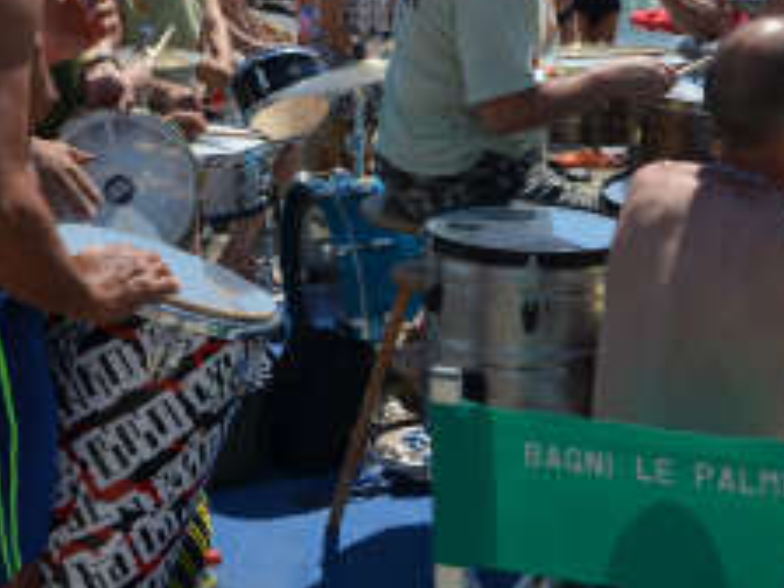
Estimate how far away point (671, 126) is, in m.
4.27
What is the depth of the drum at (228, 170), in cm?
515.2
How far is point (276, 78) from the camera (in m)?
6.04
